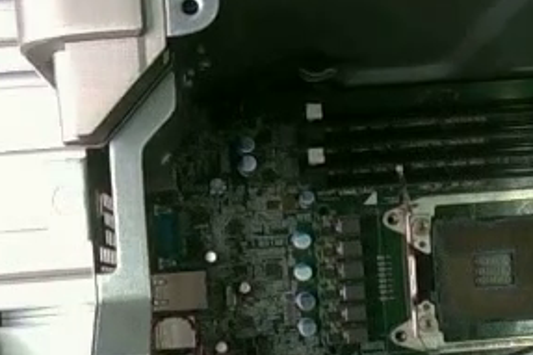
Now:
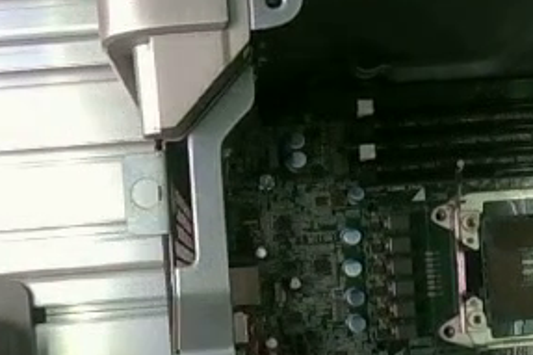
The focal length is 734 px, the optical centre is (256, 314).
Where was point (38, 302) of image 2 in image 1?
out of view
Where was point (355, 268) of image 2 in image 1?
[306, 272]
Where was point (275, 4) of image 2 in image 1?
[192, 11]
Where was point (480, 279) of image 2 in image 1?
[431, 283]
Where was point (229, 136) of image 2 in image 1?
[154, 142]
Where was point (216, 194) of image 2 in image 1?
[137, 200]
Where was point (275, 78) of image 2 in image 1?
[224, 82]
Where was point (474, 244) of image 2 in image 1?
[426, 248]
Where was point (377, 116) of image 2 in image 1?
[328, 120]
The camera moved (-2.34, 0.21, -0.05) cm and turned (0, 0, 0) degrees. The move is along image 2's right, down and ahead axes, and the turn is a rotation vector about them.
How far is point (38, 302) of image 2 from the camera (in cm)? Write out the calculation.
Match in image 1: out of view, so can't triangulate
Depth ≈ 36.9 cm
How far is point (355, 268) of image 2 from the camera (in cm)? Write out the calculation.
Match in image 1: (306, 272)
Lens distortion: small
With the camera's turn undone = (306, 272) rotated by (0, 0, 0) degrees = (306, 272)
Shift in x = 306 - 355 = -49 px
Pixels from centre = 306 - 256 = 50 px
Depth = (focal length × move right - pixels from centre × move ahead) / shift = (734 × (-2.34) - 50 × (-0.05)) / (-49) = (-1717.56 - (-2.5)) / (-49) = -1715.06 / (-49) = 35.0 cm
